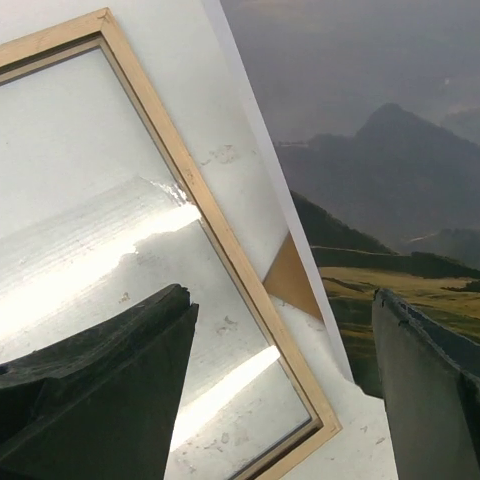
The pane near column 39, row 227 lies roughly thirty centimetres from the fingertips.
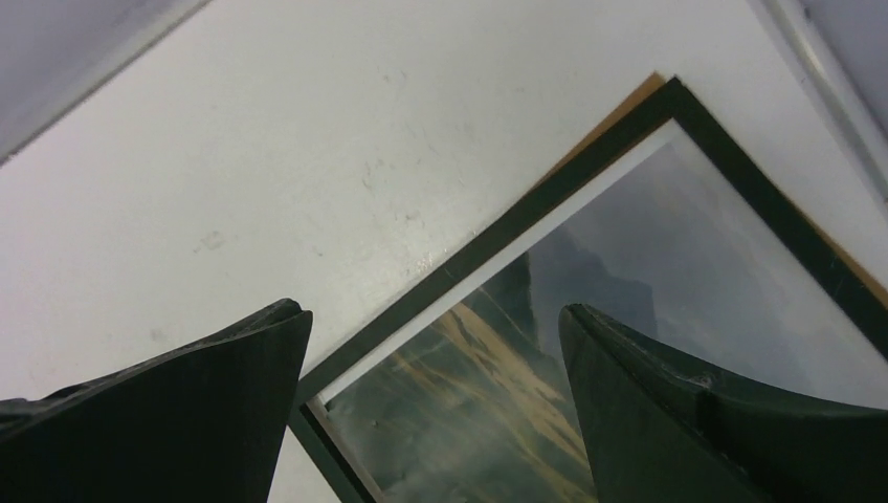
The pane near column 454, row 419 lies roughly twenty-eight centimetres from the fingertips.
